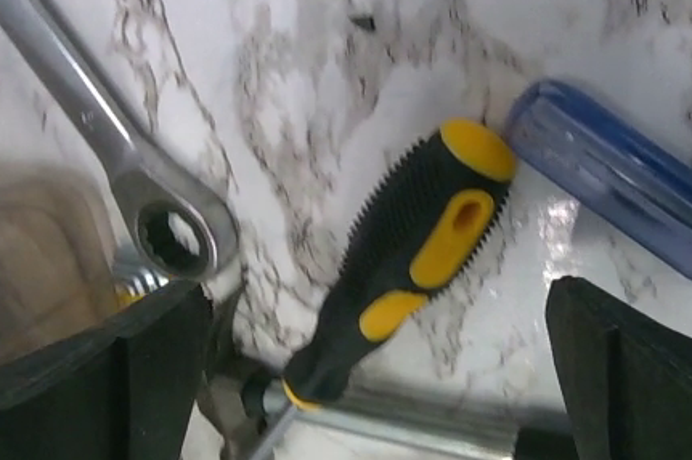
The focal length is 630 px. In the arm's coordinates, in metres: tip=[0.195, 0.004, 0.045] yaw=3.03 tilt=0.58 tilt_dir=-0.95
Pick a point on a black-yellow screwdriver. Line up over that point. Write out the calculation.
Black-yellow screwdriver: at (408, 250)
Spot straight below the gripper: (391, 280)
Gap right in the picture ≈ 0.005 m
Gap up in the picture ≈ 0.010 m
Picture right, in the arm's axes = (cos(yaw), sin(yaw)) = (cos(3.03), sin(3.03)) = (-0.994, 0.111)
Picture up, in the arm's axes = (-sin(yaw), cos(yaw)) = (-0.111, -0.994)
Move = gap right · picture right + gap up · picture up = 0.005 · (-0.994, 0.111) + 0.010 · (-0.111, -0.994) = (-0.006, -0.009) m
New position = tip + move = (0.195, 0.004) + (-0.006, -0.009) = (0.189, -0.005) m
Distance to move = √((-0.006)² + (-0.009)²) = 0.011 m
Lined up before moving (within 0.02 m)? 0.011 < 0.02, so yes
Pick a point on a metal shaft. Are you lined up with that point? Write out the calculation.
Metal shaft: at (416, 420)
Spot straight below the gripper: (391, 280)
Gap right in the picture ≈ -0.001 m
Gap up in the picture ≈ -0.063 m
Picture right, in the arm's axes = (cos(yaw), sin(yaw)) = (cos(3.03), sin(3.03)) = (-0.994, 0.111)
Picture up, in the arm's axes = (-sin(yaw), cos(yaw)) = (-0.111, -0.994)
Move = gap right · picture right + gap up · picture up = -0.001 · (-0.994, 0.111) + (-0.063) · (-0.111, -0.994) = (0.008, 0.063) m
New position = tip + move = (0.195, 0.004) + (0.008, 0.063) = (0.203, 0.067) m
Distance to move = √(0.008² + 0.063²) = 0.064 m
Lined up (within 0.02 m)? 0.064 ≥ 0.02, so no
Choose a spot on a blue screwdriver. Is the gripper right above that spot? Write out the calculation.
Blue screwdriver: at (671, 210)
Spot straight below the gripper: (391, 280)
Gap right in the picture ≈ 0.061 m
Gap up in the picture ≈ 0.024 m
Picture right, in the arm's axes = (cos(yaw), sin(yaw)) = (cos(3.03), sin(3.03)) = (-0.994, 0.111)
Picture up, in the arm's axes = (-sin(yaw), cos(yaw)) = (-0.111, -0.994)
Move = gap right · picture right + gap up · picture up = 0.061 · (-0.994, 0.111) + 0.024 · (-0.111, -0.994) = (-0.063, -0.017) m
New position = tip + move = (0.195, 0.004) + (-0.063, -0.017) = (0.132, -0.013) m
Distance to move = √((-0.063)² + (-0.017)²) = 0.065 m
Lined up (within 0.02 m)? 0.065 ≥ 0.02, so no
